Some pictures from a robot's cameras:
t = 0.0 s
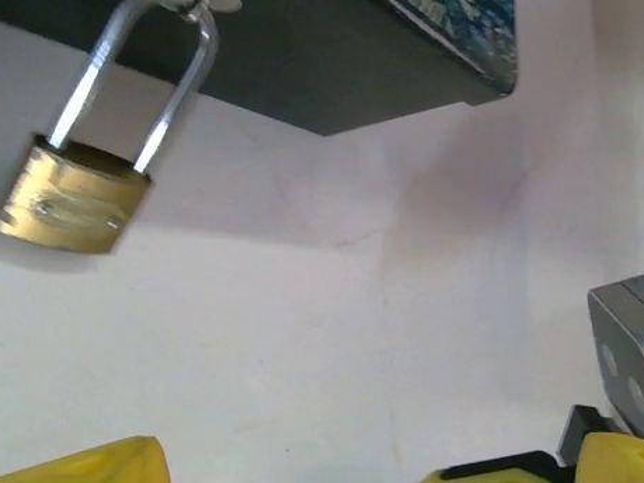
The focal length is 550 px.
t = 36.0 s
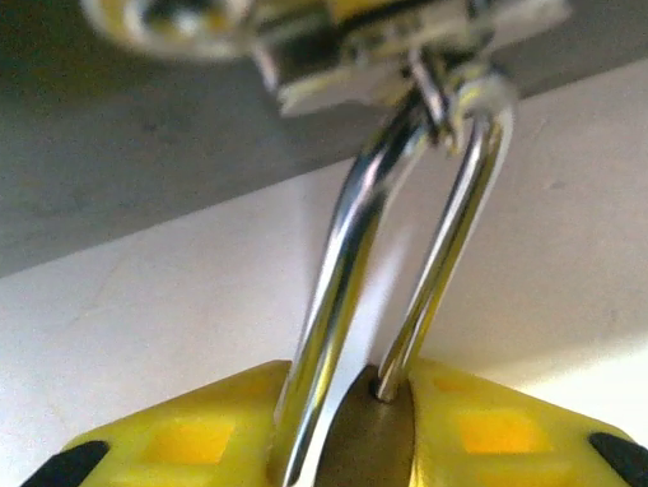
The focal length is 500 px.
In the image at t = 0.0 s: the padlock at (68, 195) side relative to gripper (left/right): Left.
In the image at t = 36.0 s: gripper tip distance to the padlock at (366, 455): 1.5 cm.
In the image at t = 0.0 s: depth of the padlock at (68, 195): 13.1 cm.
